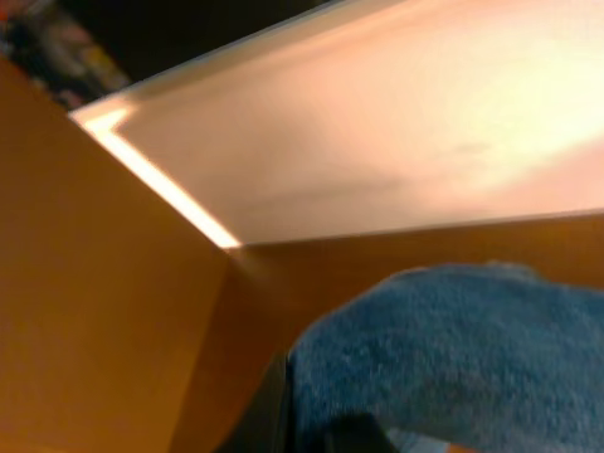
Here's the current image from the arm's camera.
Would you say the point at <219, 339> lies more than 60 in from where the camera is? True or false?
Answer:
False
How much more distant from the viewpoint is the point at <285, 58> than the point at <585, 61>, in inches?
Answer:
3.2
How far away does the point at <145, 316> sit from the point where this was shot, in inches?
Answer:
27.3
